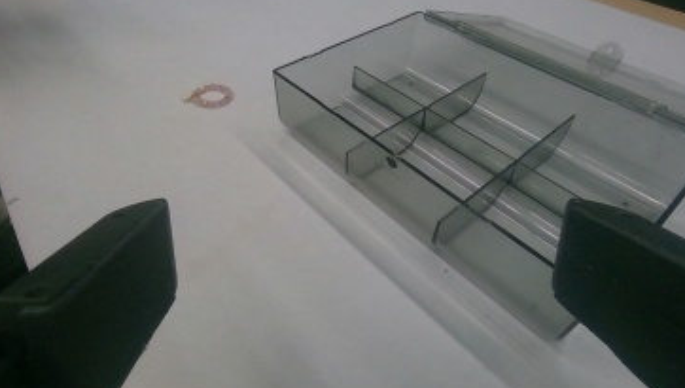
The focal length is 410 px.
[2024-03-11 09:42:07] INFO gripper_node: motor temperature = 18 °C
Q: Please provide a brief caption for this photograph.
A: Gripper approaching items on a white surface
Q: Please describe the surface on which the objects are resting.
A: The objects are resting on a plain white surface.
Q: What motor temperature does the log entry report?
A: The log entry reports a motor temperature of 18 °C.
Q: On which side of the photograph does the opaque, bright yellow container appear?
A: The container is on the right, but it is transparent grey.
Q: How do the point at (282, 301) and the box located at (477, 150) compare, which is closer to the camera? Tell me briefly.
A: That would be the point at (282, 301).
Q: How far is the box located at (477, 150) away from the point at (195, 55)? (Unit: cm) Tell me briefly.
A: About 22.6 cm apart.
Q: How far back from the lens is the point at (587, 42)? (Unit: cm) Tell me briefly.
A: 35.3 cm.
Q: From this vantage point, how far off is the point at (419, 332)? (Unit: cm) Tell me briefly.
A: Estimated at 17.3 cm.
